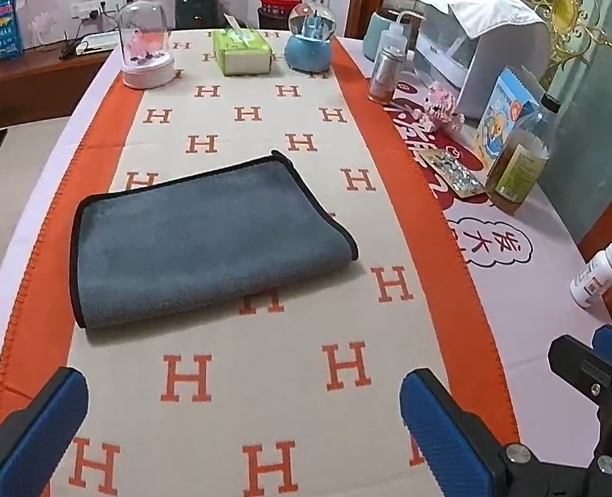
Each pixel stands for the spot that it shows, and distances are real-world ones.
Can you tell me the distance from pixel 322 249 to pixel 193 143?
0.891 feet

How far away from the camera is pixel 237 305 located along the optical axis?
366 millimetres

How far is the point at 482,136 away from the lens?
2.109 feet

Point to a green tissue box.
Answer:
(243, 51)

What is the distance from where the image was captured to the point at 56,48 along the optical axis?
5.378 ft

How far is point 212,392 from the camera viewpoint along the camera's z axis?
306mm

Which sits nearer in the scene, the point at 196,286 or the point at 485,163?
the point at 196,286

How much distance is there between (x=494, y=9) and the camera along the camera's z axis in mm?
530

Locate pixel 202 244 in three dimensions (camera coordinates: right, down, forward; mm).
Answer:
(-111, -5, 391)

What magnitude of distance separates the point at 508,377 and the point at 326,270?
0.815 ft

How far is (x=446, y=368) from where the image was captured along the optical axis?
14.25 inches

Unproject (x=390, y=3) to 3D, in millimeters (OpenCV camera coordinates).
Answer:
(433, -1109, 1418)

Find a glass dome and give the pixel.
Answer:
(148, 48)

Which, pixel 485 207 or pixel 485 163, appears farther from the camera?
pixel 485 163

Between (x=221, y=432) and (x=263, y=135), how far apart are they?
1.419ft

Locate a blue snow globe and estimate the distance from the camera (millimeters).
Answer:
(309, 36), 695 millimeters

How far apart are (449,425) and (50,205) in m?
0.503

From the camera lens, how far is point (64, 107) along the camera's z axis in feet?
5.622

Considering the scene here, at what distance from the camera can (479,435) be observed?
78mm

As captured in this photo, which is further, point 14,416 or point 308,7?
point 308,7
